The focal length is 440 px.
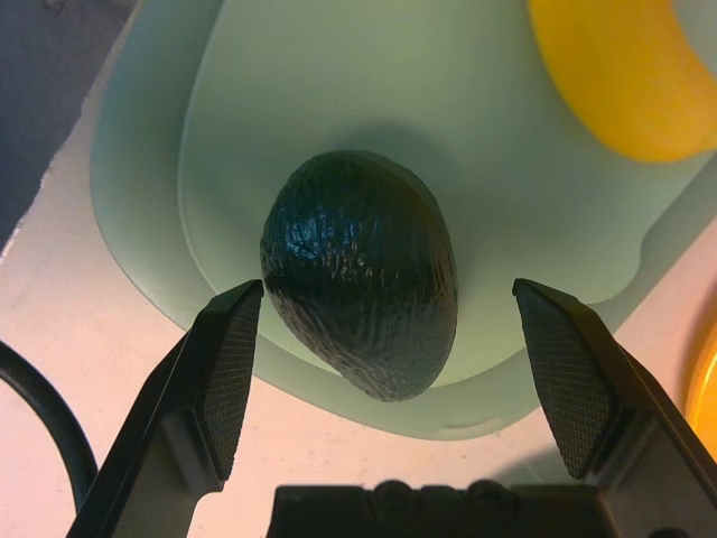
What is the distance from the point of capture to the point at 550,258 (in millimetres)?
178

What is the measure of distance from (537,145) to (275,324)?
122 mm

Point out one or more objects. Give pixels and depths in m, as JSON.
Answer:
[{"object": "avocado", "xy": [361, 275], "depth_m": 0.118}, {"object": "mat", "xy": [471, 418], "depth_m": 0.201}]

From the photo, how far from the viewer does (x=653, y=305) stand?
0.619 feet

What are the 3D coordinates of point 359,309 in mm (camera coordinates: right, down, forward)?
(2, 11, 121)

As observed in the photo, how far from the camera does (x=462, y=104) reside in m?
0.156

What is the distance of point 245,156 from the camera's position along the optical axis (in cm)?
15.7

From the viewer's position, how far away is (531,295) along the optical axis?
4.67 inches

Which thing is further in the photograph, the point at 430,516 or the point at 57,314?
the point at 57,314

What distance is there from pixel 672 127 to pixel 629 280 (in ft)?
0.220

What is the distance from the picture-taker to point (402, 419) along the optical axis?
0.199 meters

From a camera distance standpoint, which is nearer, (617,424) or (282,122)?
(617,424)

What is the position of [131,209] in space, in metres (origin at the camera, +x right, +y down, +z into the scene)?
(-0.080, -0.021, 0.159)

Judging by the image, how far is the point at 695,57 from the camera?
0.136 m

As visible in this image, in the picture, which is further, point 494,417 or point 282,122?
point 494,417

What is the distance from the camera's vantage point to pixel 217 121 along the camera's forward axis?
0.502 ft

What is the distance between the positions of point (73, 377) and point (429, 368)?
146 mm
